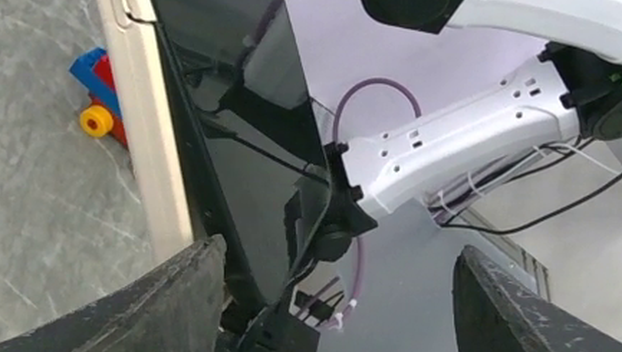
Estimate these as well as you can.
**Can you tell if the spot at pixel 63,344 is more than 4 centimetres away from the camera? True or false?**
True

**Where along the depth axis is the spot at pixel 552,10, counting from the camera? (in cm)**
37.5 centimetres

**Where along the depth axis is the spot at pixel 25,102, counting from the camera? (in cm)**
56.0 centimetres

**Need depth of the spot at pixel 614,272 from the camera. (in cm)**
119.0 centimetres

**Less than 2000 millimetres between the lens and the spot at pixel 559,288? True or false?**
True

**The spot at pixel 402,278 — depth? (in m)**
0.775 metres

